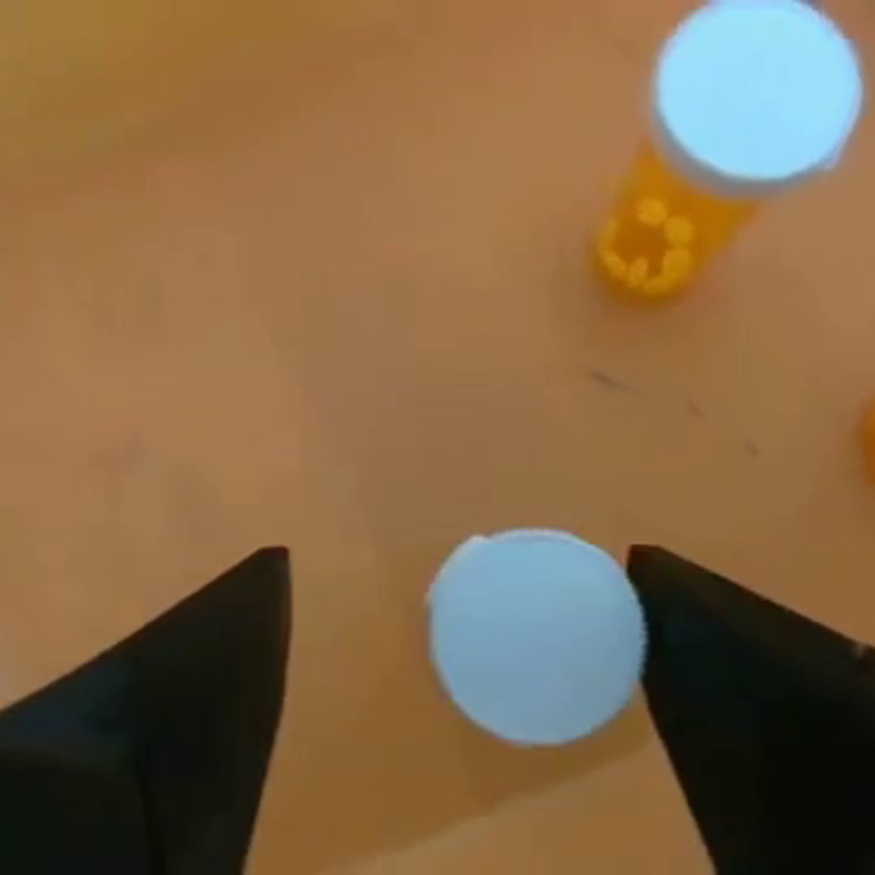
Please say distance from gripper finger tip until the white-capped medicine bottle @ <535, 638>. About 1.8 centimeters.
